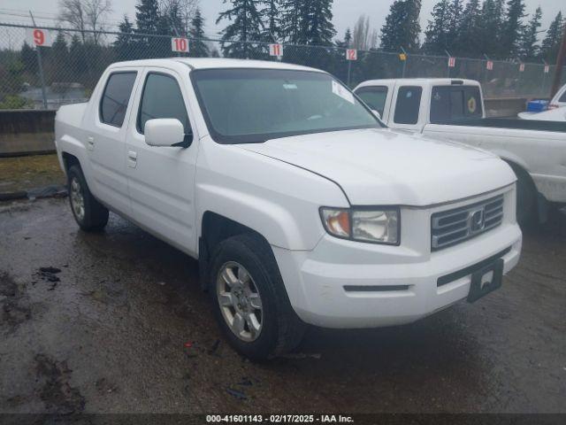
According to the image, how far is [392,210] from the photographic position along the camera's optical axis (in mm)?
2541

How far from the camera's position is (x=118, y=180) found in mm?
4383

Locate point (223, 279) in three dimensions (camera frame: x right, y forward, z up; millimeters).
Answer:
(-411, 3225, -459)

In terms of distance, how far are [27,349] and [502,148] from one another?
486 cm

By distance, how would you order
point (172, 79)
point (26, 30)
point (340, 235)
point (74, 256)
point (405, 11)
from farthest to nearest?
point (405, 11), point (26, 30), point (74, 256), point (172, 79), point (340, 235)

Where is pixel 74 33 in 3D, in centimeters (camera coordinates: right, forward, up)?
(-480, 1081, 413)

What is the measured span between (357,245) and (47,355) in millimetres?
2235

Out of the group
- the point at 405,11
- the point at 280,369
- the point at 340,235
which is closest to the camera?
the point at 340,235

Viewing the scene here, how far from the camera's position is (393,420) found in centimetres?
261

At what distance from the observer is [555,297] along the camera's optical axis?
411 cm

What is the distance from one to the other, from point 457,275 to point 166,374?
6.21 feet

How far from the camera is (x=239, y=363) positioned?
10.2 feet

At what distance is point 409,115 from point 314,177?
15.2 ft

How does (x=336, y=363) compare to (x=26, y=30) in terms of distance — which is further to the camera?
(x=26, y=30)

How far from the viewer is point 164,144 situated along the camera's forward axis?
324 centimetres

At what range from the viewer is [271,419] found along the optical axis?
262 cm

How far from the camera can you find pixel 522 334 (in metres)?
3.51

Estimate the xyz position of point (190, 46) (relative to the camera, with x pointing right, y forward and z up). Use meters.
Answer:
(-2.71, 13.76, 4.87)

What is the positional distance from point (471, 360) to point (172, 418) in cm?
198

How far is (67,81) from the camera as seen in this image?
1098 centimetres

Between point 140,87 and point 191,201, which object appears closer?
point 191,201

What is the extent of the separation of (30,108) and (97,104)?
675cm

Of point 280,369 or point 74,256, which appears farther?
point 74,256
